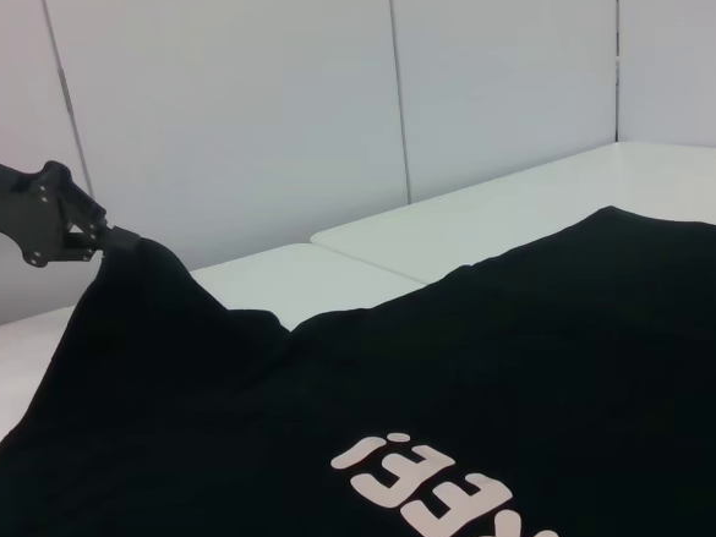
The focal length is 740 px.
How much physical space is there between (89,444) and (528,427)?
0.274 meters

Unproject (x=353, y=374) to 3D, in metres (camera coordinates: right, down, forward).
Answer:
(-0.003, 0.076, 0.525)

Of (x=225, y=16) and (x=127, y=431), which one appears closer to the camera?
(x=127, y=431)

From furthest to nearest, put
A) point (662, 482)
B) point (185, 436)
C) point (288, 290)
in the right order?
point (288, 290) → point (185, 436) → point (662, 482)

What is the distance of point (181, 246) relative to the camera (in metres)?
0.844

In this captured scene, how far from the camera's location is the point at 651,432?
0.425m

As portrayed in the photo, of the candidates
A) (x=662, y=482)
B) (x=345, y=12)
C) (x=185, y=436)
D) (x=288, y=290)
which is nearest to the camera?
(x=662, y=482)

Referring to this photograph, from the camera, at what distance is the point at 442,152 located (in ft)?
3.292

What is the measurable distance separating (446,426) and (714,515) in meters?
0.152

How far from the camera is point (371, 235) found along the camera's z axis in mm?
868

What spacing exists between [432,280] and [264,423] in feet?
0.885

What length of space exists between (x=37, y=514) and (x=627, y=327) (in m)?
0.411

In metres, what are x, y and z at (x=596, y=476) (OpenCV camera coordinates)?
(0.126, 0.110, 0.393)

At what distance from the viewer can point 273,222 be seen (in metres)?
0.898

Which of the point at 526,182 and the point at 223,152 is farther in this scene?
the point at 526,182

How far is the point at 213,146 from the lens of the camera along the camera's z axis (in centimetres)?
83.8

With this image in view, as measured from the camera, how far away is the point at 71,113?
758mm

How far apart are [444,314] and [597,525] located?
269mm

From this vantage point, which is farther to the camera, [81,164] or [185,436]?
[81,164]

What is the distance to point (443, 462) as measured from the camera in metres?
0.415

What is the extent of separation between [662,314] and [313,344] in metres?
0.268

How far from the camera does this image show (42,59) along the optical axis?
73.5 cm

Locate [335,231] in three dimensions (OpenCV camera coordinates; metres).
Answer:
(-0.027, -0.045, 0.899)
